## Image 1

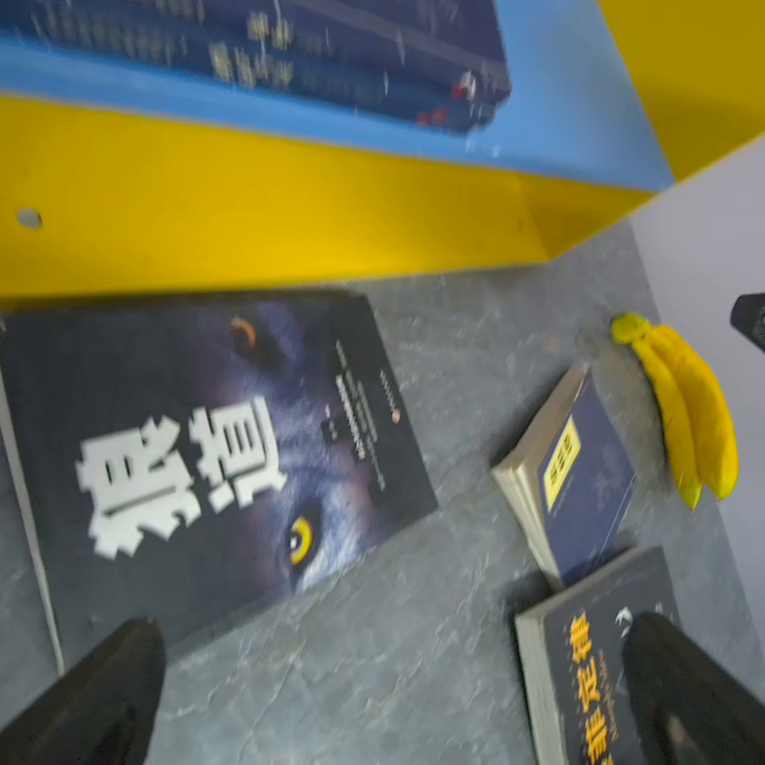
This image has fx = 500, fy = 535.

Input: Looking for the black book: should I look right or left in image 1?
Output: left
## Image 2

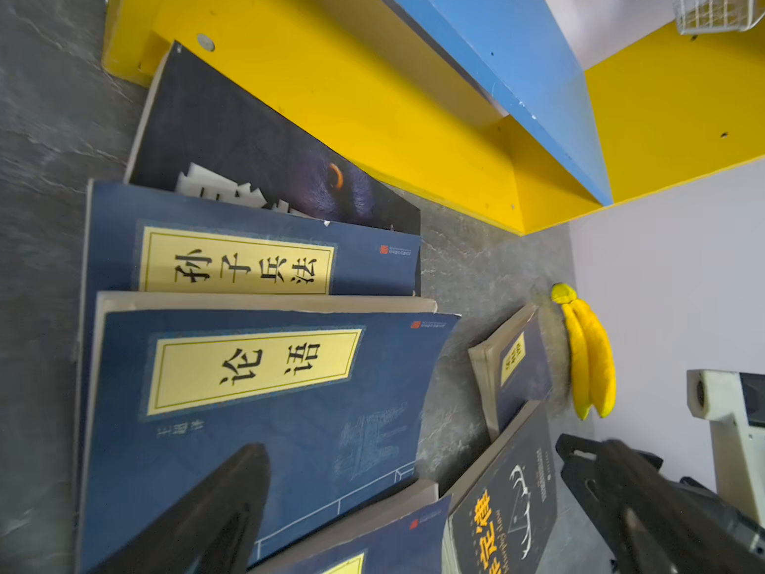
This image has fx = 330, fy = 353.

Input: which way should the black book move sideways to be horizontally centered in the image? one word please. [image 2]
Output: left
